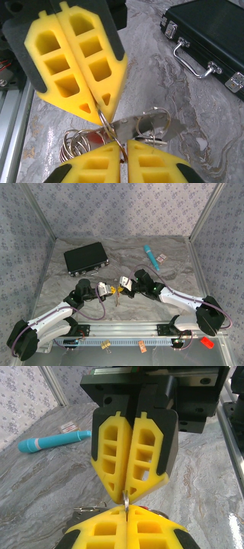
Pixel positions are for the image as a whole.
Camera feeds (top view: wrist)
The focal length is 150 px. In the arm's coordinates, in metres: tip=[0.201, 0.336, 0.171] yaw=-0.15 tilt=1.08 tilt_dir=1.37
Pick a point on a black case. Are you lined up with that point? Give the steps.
Black case: at (213, 34)
Where the gripper would land, going straight down: (115, 178)
Gap right in the picture ≈ 0.210 m
Gap up in the picture ≈ 0.265 m
Picture right, in the arm's axes = (cos(yaw), sin(yaw)) = (cos(-0.15), sin(-0.15)) = (0.989, -0.149)
Picture up, in the arm's axes = (-sin(yaw), cos(yaw)) = (0.149, 0.989)
Move = gap right · picture right + gap up · picture up = 0.210 · (0.989, -0.149) + 0.265 · (0.149, 0.989) = (0.247, 0.231) m
Goal = tip + move = (0.201, 0.336) + (0.247, 0.231) = (0.448, 0.567) m
Distance to move = √(0.247² + 0.231²) = 0.338 m
Lined up (within 0.02 m)? 0.338 ≥ 0.02, so no
